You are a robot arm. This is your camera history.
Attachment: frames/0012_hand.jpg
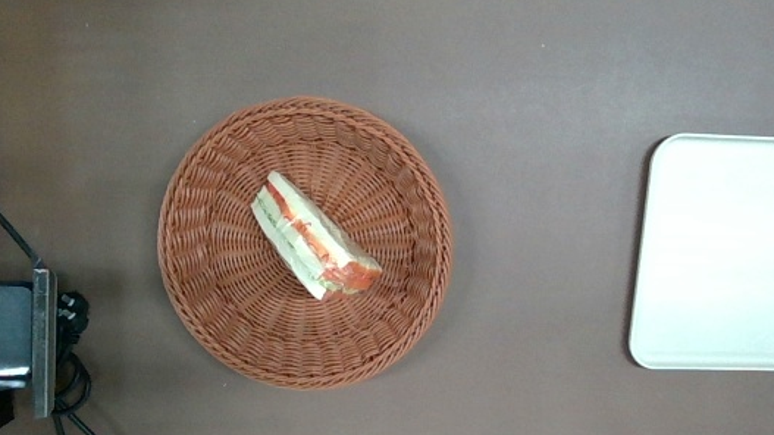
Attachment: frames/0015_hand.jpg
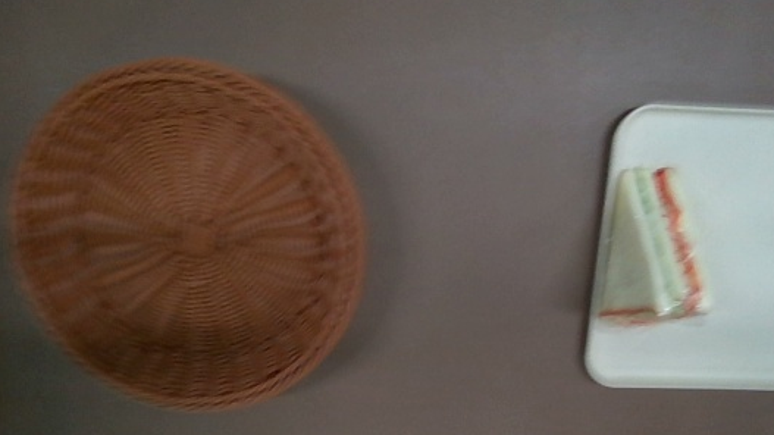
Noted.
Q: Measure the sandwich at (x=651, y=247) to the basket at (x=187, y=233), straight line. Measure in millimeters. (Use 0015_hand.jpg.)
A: 411 mm.
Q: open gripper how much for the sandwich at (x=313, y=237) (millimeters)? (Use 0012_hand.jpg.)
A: 60 mm.
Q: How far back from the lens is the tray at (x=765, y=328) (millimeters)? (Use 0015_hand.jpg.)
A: 558 mm.
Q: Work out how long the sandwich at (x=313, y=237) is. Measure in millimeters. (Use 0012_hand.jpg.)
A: 147 mm.
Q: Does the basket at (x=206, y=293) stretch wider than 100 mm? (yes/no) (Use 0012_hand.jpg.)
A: Yes.
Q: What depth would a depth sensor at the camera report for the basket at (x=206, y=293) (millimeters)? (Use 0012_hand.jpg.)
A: 600 mm.
